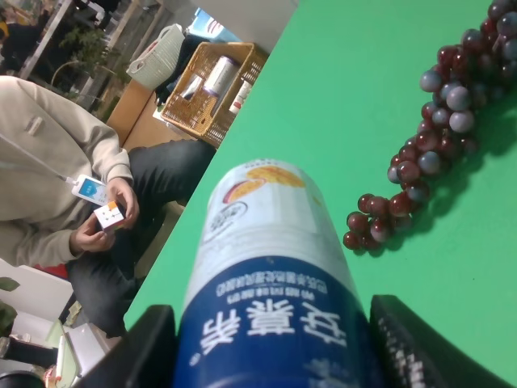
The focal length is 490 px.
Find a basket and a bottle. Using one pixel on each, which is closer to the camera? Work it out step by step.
Basket: pixel (155, 65), depth ≈ 137.9 cm
Bottle: pixel (273, 318), depth ≈ 9.0 cm
Depths: 9.0 < 137.9
Answer: bottle
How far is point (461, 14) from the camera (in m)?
0.49
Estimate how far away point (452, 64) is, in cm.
38.8
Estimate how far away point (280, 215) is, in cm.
12.2
